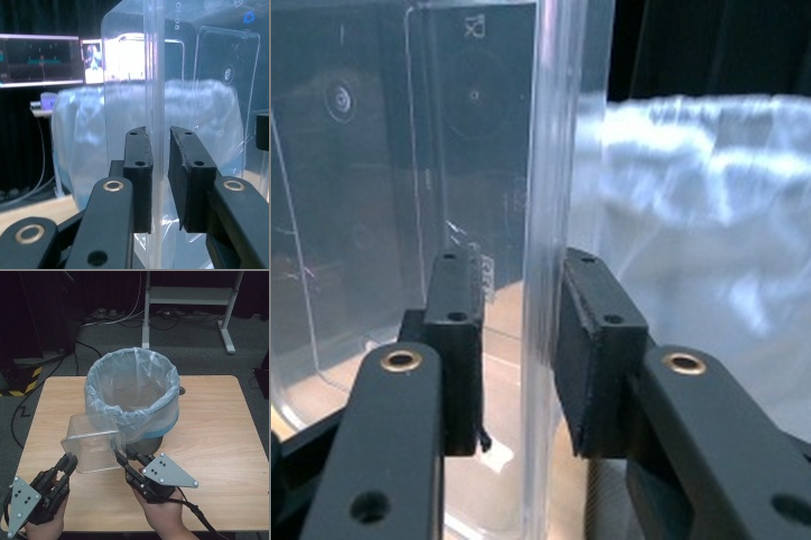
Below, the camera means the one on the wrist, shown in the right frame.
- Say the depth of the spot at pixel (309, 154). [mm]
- 149 mm.
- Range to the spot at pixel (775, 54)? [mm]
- 1704 mm.
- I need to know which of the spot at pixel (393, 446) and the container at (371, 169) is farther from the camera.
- The container at (371, 169).
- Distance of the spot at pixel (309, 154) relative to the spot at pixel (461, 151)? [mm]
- 49 mm.
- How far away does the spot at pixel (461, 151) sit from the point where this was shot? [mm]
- 150 mm.
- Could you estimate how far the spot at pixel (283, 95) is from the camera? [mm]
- 139 mm.
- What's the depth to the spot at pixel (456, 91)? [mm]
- 142 mm.
